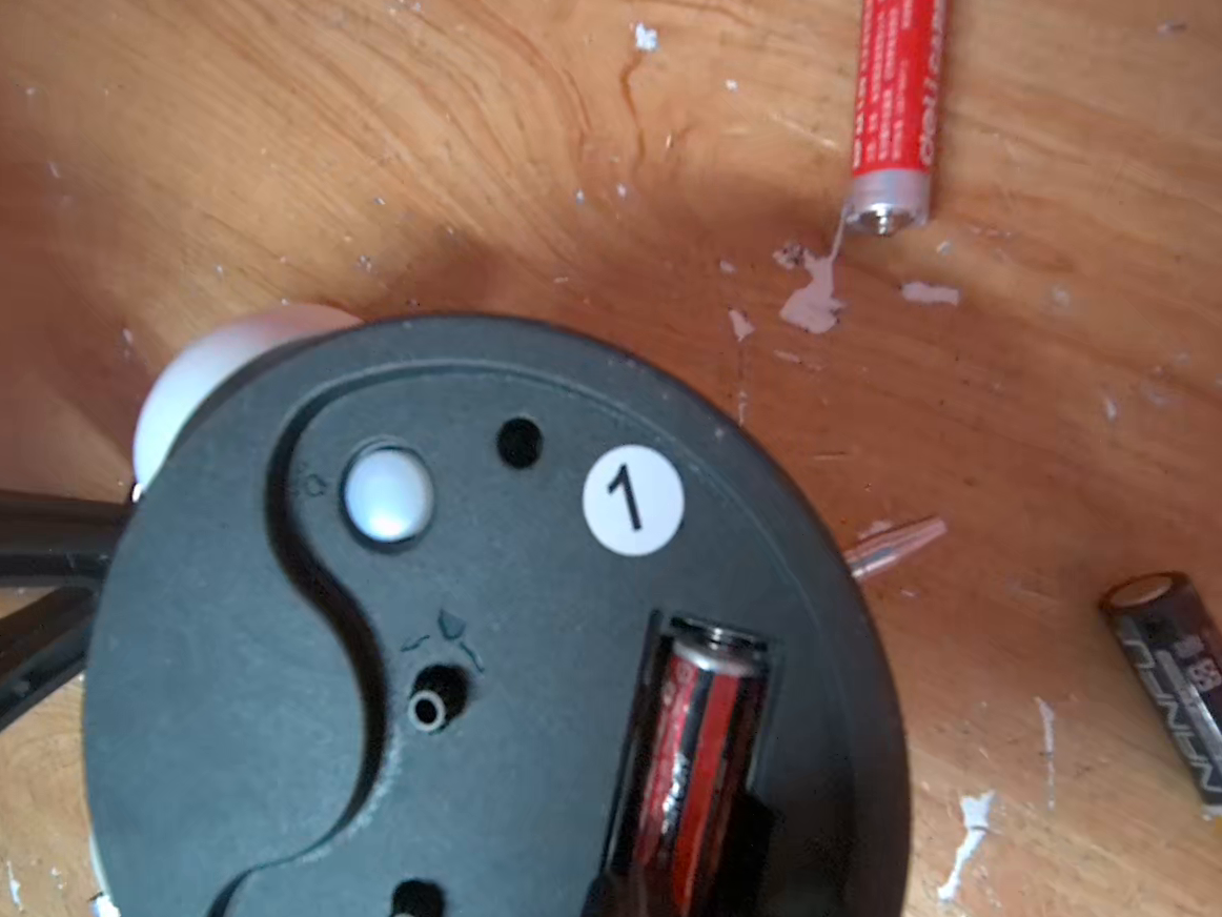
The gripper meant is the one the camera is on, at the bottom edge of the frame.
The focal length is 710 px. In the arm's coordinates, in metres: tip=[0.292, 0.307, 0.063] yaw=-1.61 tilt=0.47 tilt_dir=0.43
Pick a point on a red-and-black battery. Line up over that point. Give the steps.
Red-and-black battery: pixel (697, 747)
Where the gripper would land: (689, 764)
Offset right in the picture ≈ 0.008 m
Offset up in the picture ≈ 0.022 m
Picture right, in the arm's axes = (cos(yaw), sin(yaw)) = (cos(-1.61), sin(-1.61)) = (-0.039, -0.999)
Picture up, in the arm's axes = (-sin(yaw), cos(yaw)) = (0.999, -0.039)
Move = offset right * picture right + offset up * picture up = 0.008 * (-0.039, -0.999) + 0.022 * (0.999, -0.039) = (0.022, -0.009) m
Goal = tip + move = (0.292, 0.307) + (0.022, -0.009) = (0.314, 0.298) m
Length of the move = sqrt(0.022^2 + (-0.009)^2) = 0.024 m
Lined up to begin with (within 0.02 m)? 0.024 >= 0.02, so no
